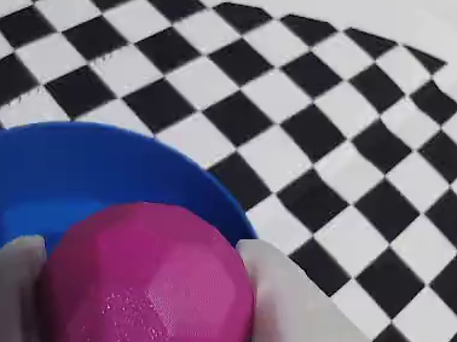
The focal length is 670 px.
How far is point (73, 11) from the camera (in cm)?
25.9
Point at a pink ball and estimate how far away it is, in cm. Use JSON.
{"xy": [146, 291], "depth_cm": 10.0}
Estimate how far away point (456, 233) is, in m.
0.220
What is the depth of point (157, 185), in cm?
19.2
